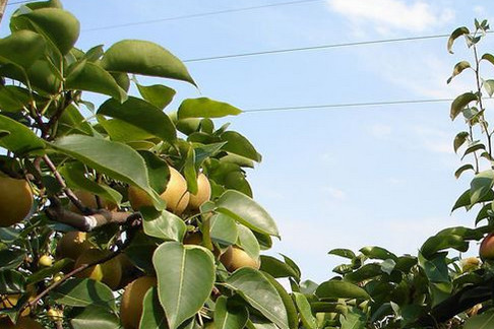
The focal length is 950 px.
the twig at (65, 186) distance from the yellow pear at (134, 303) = 0.18 m.
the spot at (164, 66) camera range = 1.25 m.
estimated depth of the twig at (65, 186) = 1.24 m.
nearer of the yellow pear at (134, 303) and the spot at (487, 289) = The yellow pear at (134, 303).
